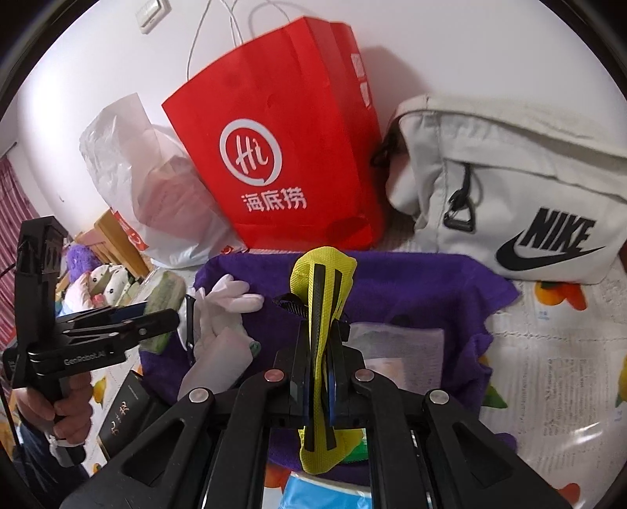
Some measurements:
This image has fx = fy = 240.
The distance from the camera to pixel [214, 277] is 0.317 m.
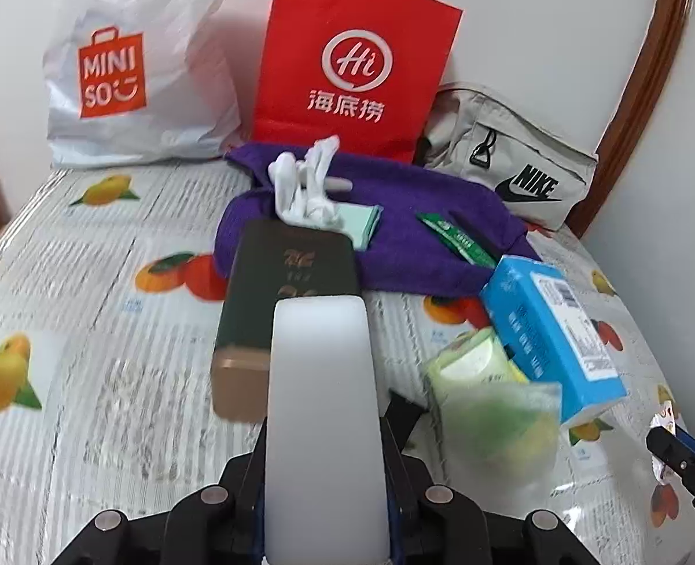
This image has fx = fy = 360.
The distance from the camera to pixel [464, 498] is 0.069 m.
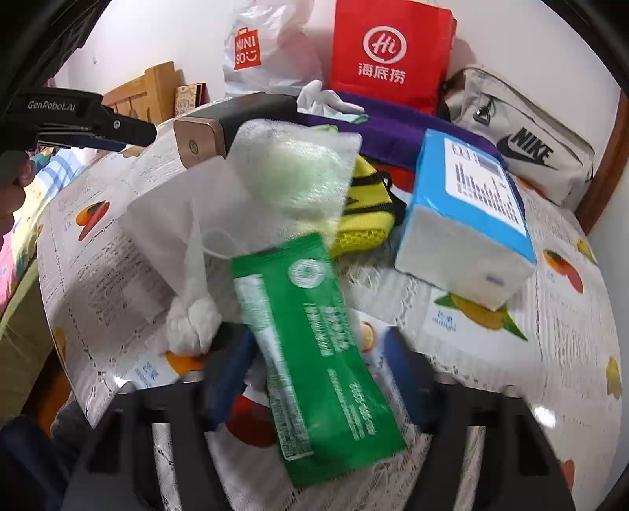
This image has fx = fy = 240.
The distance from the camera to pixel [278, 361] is 0.102 m.
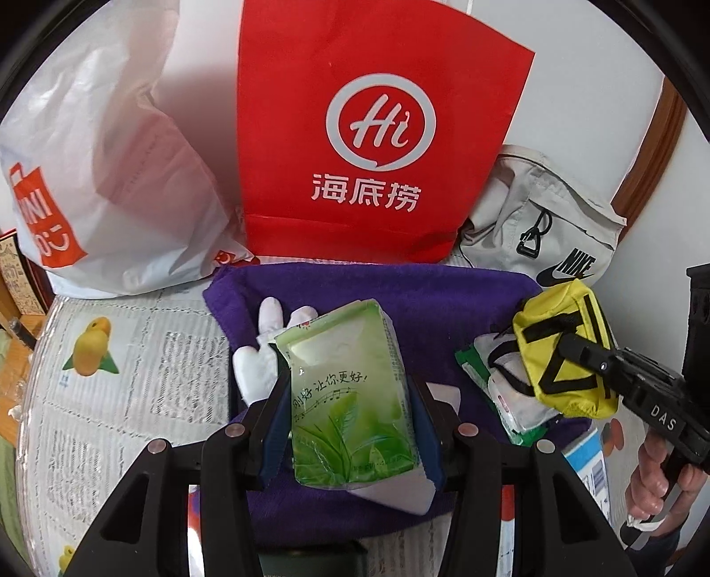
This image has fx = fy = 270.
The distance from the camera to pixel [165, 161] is 0.147 m.
